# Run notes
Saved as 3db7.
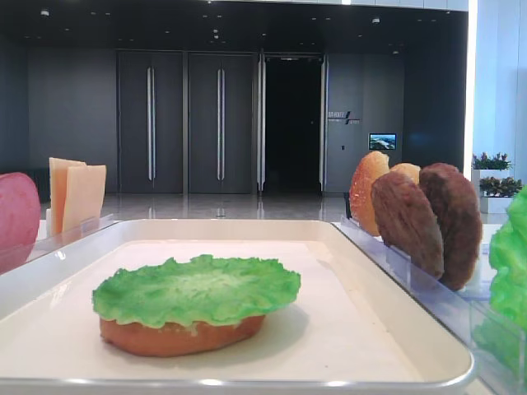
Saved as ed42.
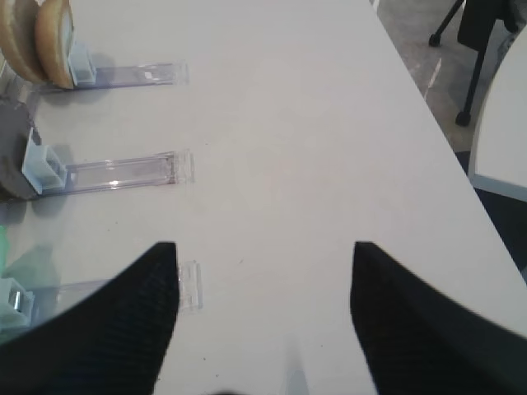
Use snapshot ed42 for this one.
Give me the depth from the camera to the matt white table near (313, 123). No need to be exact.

41 centimeters.

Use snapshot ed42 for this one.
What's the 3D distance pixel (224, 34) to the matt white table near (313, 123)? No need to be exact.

17 centimeters.

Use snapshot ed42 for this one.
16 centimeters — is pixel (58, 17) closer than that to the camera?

No.

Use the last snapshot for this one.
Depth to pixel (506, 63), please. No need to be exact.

51 centimeters.

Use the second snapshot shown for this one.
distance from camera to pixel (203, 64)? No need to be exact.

45 centimeters.

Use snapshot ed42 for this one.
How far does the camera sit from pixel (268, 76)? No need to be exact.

45 centimeters.

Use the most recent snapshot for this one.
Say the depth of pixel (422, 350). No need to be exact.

8 centimeters.

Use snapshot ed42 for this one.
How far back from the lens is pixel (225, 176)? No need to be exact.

36 centimeters.

